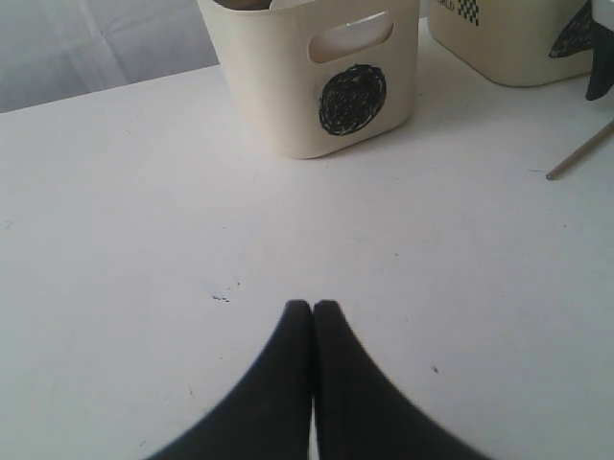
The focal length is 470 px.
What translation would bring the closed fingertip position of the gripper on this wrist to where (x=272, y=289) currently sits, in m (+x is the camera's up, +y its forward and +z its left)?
(-0.027, 0.222, 0.025)

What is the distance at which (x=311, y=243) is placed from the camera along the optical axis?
37.4cm

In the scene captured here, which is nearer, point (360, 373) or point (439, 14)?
point (360, 373)

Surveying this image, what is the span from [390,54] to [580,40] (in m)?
0.19

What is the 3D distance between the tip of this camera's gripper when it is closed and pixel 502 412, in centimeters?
17.5

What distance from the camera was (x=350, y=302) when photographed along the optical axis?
32.0 cm

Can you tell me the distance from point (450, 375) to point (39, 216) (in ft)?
1.35

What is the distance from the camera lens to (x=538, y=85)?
497mm

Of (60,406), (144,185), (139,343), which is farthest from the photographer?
(144,185)

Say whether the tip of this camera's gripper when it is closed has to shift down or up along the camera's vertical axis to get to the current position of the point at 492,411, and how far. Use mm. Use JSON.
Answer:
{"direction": "down", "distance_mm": 73}

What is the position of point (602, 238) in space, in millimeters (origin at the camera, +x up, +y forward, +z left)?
(-20, 328, -205)

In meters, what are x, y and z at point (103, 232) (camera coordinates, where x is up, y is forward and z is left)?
(-0.022, 0.434, 0.185)

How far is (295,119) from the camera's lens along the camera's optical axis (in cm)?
42.8

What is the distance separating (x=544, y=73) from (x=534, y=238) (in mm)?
220

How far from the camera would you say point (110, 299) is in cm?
36.3

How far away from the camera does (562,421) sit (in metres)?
0.24

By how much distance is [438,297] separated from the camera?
31.0 centimetres

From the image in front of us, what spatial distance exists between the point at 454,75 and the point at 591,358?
380 millimetres

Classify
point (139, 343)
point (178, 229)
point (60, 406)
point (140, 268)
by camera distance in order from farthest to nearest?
point (178, 229) → point (140, 268) → point (139, 343) → point (60, 406)

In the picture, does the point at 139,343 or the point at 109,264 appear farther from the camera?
the point at 109,264

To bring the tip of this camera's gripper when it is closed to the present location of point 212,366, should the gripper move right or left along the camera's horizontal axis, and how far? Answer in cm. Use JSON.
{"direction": "left", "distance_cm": 6.0}

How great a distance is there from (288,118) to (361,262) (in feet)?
0.51

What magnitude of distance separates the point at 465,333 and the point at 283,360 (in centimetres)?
22.8

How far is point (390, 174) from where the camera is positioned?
0.43 meters

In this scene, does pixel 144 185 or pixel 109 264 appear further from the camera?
pixel 144 185

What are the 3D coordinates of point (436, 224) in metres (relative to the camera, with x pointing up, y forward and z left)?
(-0.012, 0.367, -0.102)

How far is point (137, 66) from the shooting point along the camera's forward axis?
74.4 centimetres
